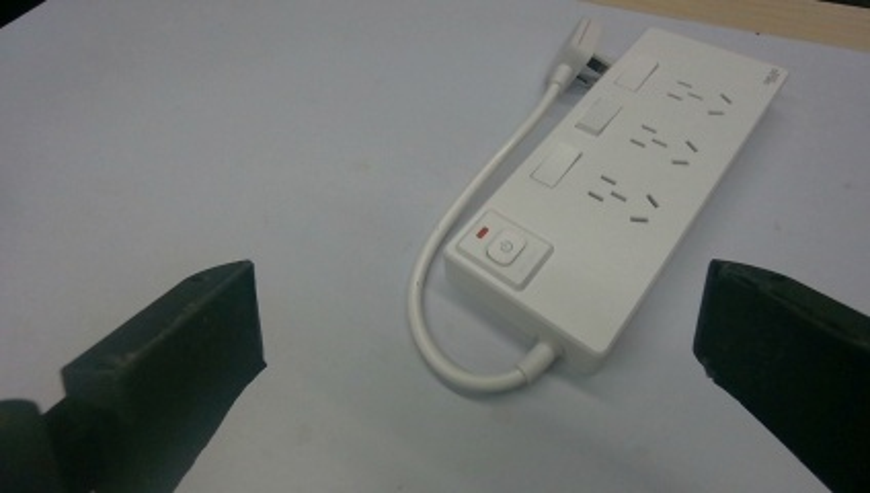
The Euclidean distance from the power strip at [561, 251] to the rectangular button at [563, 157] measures 57mm.
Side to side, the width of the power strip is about 83mm.
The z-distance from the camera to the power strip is 206mm.
